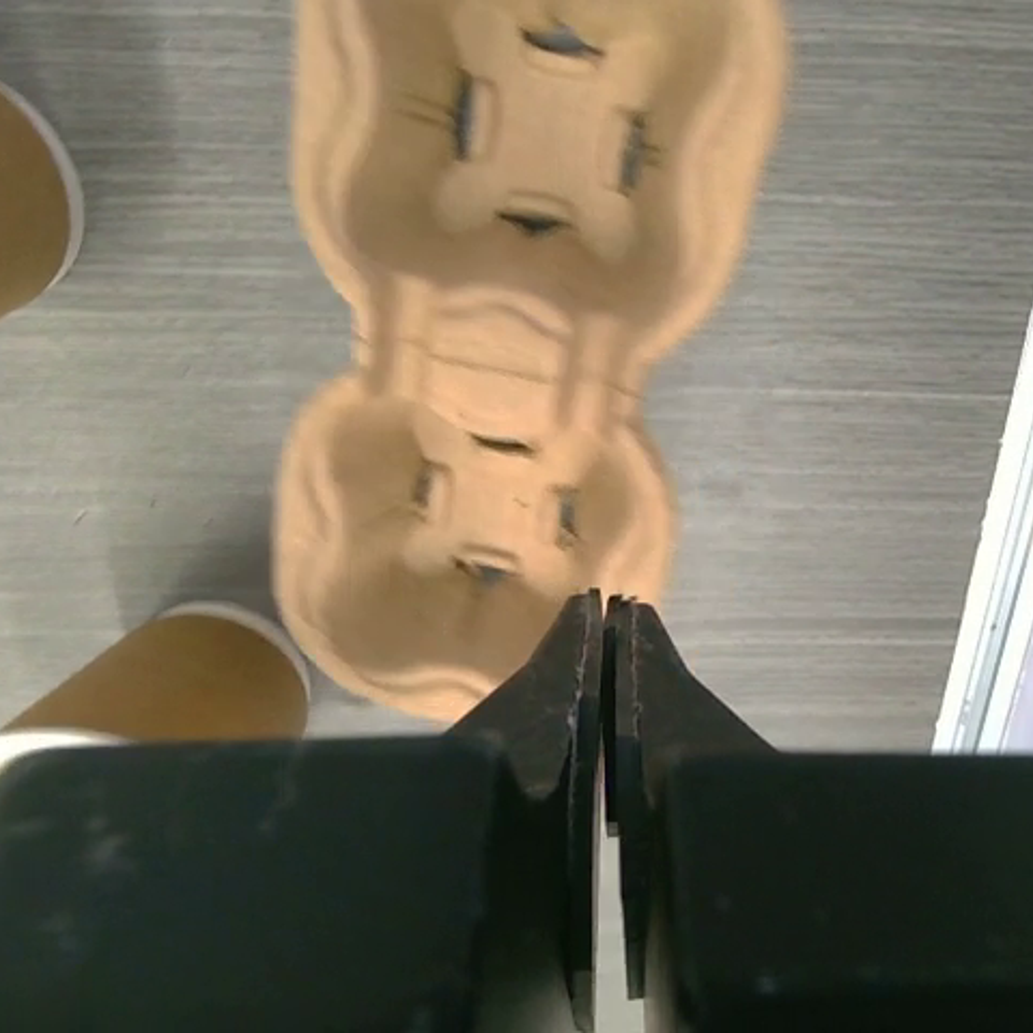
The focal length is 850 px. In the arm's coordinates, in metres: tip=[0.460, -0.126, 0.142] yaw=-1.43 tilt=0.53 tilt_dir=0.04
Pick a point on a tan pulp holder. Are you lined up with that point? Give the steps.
Tan pulp holder: pixel (528, 177)
Where the gripper would land: (602, 496)
Error right in the picture ≈ -0.018 m
Error up in the picture ≈ 0.075 m
Picture right, in the arm's axes = (cos(yaw), sin(yaw)) = (cos(-1.43), sin(-1.43)) = (0.140, -0.990)
Picture up, in the arm's axes = (-sin(yaw), cos(yaw)) = (0.990, 0.140)
Move = error right · picture right + error up · picture up = -0.018 · (0.140, -0.990) + 0.075 · (0.990, 0.140) = (0.072, 0.028) m
Goal = tip + move = (0.460, -0.126) + (0.072, 0.028) = (0.532, -0.098) m
Distance to move = √(0.072² + 0.028²) = 0.077 m
Lined up (within 0.02 m)? 0.077 ≥ 0.02, so no
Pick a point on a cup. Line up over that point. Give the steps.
Cup: pixel (11, 214)
Where the gripper would land: (602, 496)
Error right in the picture ≈ -0.142 m
Error up in the picture ≈ 0.066 m
Picture right, in the arm's axes = (cos(yaw), sin(yaw)) = (cos(-1.43), sin(-1.43)) = (0.140, -0.990)
Picture up, in the arm's axes = (-sin(yaw), cos(yaw)) = (0.990, 0.140)
Move = error right · picture right + error up · picture up = -0.142 · (0.140, -0.990) + 0.066 · (0.990, 0.140) = (0.045, 0.150) m
Goal = tip + move = (0.460, -0.126) + (0.045, 0.150) = (0.505, 0.024) m
Distance to move = √(0.045² + 0.150²) = 0.157 m
Lined up to begin with (within 0.02 m)? 0.157 ≥ 0.02, so no
